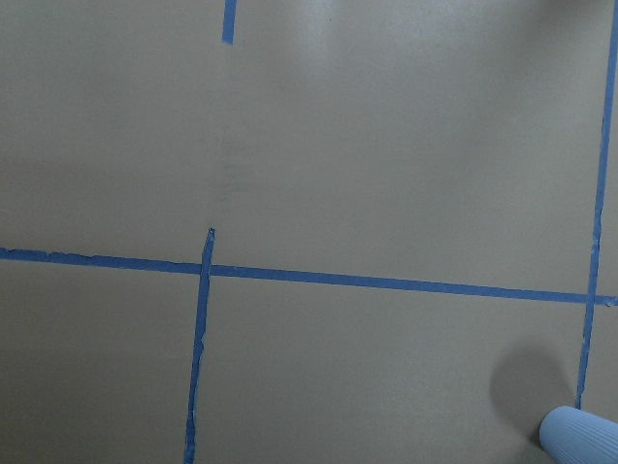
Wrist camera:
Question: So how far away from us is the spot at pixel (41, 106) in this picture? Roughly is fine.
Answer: ~39 cm.

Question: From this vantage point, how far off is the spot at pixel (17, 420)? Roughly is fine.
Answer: ~39 cm.

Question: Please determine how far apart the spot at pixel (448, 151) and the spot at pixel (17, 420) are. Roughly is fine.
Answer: ~47 cm.

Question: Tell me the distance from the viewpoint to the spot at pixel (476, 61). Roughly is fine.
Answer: ~45 cm.

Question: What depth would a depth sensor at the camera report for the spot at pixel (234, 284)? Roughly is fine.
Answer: ~42 cm.

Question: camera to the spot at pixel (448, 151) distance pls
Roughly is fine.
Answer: ~45 cm.

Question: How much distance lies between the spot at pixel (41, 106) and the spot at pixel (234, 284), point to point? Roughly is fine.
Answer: ~23 cm.

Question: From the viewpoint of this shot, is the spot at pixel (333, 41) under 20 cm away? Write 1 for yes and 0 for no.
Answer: 0

